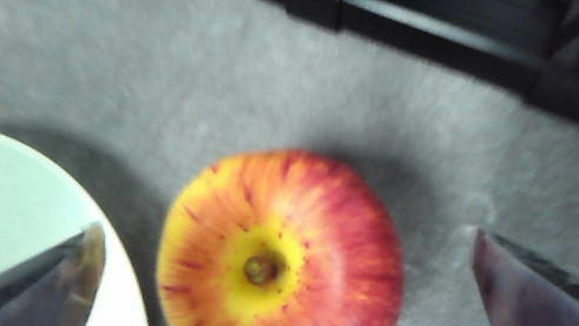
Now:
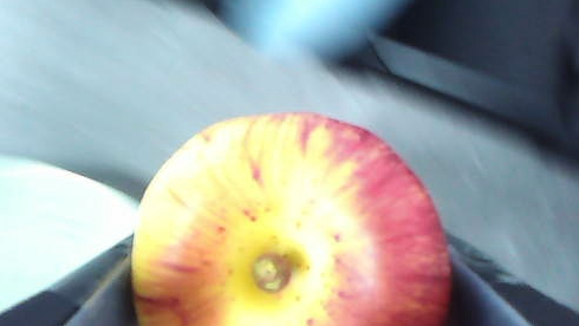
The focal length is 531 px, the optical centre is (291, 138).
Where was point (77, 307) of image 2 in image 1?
on the gripper
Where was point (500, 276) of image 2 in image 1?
on the gripper
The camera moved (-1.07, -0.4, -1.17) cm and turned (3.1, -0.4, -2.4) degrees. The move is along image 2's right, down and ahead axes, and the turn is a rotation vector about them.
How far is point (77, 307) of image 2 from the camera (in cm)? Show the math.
Match in image 1: it moves with the camera, so can't triangulate
Depth ~ 9.5 cm
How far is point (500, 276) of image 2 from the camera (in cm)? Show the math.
Match in image 1: it moves with the camera, so can't triangulate
Depth ~ 10.6 cm
